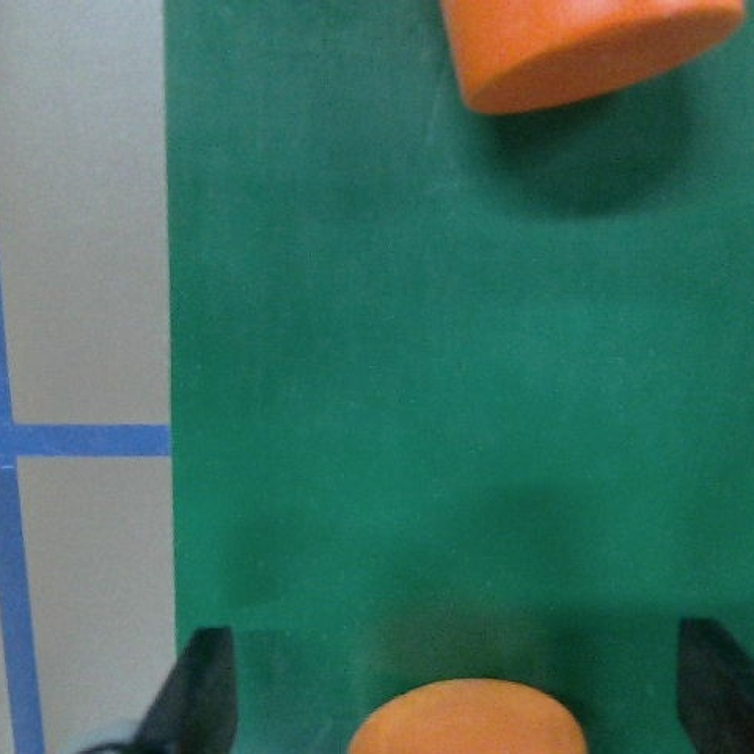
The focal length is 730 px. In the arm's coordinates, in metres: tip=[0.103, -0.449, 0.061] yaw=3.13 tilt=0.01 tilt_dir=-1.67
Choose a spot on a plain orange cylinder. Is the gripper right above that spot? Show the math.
Plain orange cylinder: at (525, 54)
Going straight down, the gripper lands at: (451, 639)
Gap right in the picture ≈ 0.012 m
Gap up in the picture ≈ 0.113 m
Picture right, in the arm's axes = (cos(yaw), sin(yaw)) = (cos(3.13), sin(3.13)) = (-1.000, 0.012)
Picture up, in the arm's axes = (-sin(yaw), cos(yaw)) = (-0.012, -1.000)
Move = gap right · picture right + gap up · picture up = 0.012 · (-1.000, 0.012) + 0.113 · (-0.012, -1.000) = (-0.013, -0.113) m
New position = tip + move = (0.103, -0.449) + (-0.013, -0.113) = (0.090, -0.562) m
Distance to move = √((-0.013)² + (-0.113)²) = 0.114 m
Lined up (within 0.02 m)? 0.114 ≥ 0.02, so no
